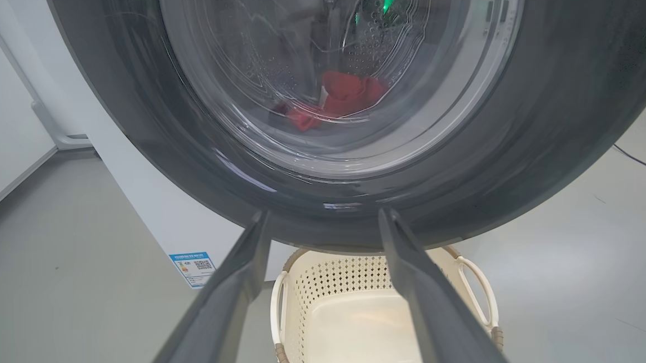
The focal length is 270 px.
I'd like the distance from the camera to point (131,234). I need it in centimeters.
Close to 54.2 centimeters.
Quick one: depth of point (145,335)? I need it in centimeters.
It's about 40.8 centimeters away.
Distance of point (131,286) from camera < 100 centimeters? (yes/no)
Yes
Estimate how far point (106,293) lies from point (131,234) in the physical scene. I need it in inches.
Roughly 5.2 inches in a straight line.
